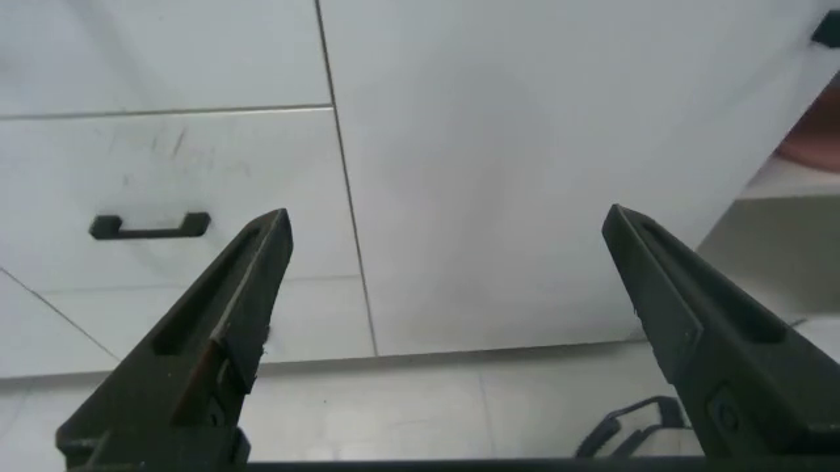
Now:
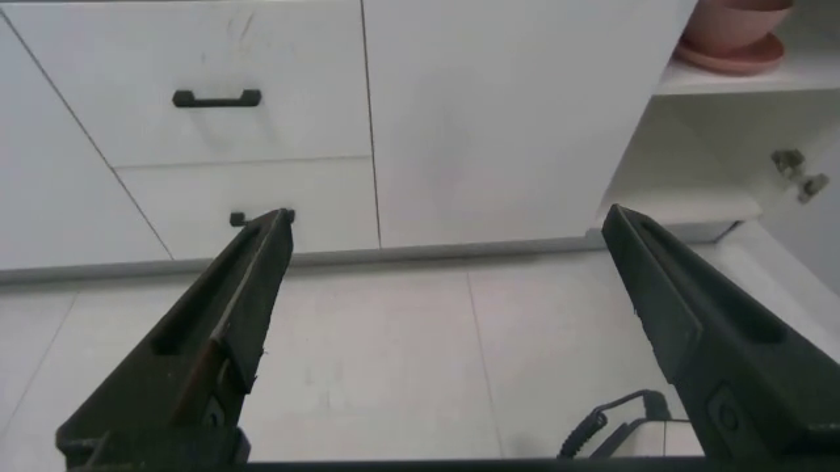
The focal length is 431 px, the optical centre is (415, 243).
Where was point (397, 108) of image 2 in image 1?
[391, 226]
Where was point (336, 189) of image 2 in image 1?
[319, 306]
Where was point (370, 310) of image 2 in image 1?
[366, 421]
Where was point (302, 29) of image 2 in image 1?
[255, 147]
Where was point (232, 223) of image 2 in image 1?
hidden
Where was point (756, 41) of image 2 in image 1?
out of view
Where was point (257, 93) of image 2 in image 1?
[205, 217]
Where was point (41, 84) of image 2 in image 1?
out of view
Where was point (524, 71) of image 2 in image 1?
[563, 182]
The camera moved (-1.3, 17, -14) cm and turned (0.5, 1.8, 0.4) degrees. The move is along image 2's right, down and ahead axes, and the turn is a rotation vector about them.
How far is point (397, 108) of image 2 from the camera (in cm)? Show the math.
Match in image 1: (391, 226)
Lens distortion: small
With the camera's turn undone = (391, 226) rotated by (-0.5, -1.8, -0.4) degrees = (377, 230)
Disparity in y = 230 − 108 = 122 px
Pixels from centre = 230 − 243 = -13 px
Depth = (focal length × move down − pixels from centre × move ahead) / disparity = (431 × 17 − (-13) × (-14)) / 122 = (7327 − 182) / 122 = 7145 / 122 = 58.6 cm
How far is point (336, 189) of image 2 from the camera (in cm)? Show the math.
Match in image 1: (319, 306)
Lens distortion: small
With the camera's turn undone = (319, 306) rotated by (-0.5, -1.8, -0.4) degrees = (305, 311)
Disparity in y = 311 − 189 = 122 px
Pixels from centre = 311 − 243 = 68 px
Depth = (focal length × move down − pixels from centre × move ahead) / disparity = (431 × 17 − 68 × (-14)) / 122 = (7327 − (-952)) / 122 = 8279 / 122 = 67.9 cm
